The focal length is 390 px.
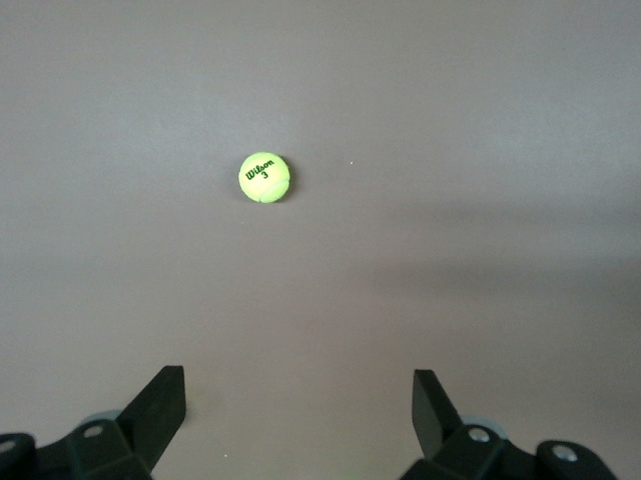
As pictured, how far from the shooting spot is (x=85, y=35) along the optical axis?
0.540 metres

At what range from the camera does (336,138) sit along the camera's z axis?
0.555 meters

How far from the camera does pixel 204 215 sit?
1.917ft

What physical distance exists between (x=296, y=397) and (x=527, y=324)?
1.259 ft

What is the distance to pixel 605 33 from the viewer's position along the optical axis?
1.693ft

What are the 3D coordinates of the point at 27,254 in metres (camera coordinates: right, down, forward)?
(-0.467, 0.016, 0.606)

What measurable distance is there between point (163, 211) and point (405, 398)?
0.482 meters

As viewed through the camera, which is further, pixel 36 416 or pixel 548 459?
pixel 36 416

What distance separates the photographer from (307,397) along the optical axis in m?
0.636

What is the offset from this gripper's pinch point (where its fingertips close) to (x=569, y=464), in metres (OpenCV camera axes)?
(0.069, -0.010, -0.073)

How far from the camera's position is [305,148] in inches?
22.02

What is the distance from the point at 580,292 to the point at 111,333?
740 millimetres

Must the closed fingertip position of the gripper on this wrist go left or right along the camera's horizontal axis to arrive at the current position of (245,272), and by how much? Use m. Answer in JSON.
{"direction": "left", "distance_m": 0.109}

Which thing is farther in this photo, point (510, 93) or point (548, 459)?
point (510, 93)

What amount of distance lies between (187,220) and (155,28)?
0.890 ft

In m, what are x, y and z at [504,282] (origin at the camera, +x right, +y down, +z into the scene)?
(0.274, 0.058, 0.587)

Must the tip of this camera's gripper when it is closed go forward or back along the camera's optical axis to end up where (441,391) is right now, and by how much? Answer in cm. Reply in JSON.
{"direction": "back", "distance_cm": 3.4}

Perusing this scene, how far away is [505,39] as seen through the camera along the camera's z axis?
1.711 feet

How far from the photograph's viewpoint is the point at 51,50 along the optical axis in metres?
0.546

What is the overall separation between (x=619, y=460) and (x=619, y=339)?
214 millimetres

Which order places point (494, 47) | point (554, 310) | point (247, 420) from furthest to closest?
point (247, 420) → point (554, 310) → point (494, 47)

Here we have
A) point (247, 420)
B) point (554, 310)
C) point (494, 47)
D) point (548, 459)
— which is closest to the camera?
point (548, 459)

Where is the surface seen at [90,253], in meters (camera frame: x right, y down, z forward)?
(-0.364, 0.014, 0.602)

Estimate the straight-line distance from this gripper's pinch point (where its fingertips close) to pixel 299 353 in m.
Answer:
0.471

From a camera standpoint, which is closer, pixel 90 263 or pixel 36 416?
pixel 90 263

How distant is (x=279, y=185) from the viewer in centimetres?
52.1

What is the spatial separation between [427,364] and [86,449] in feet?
1.914
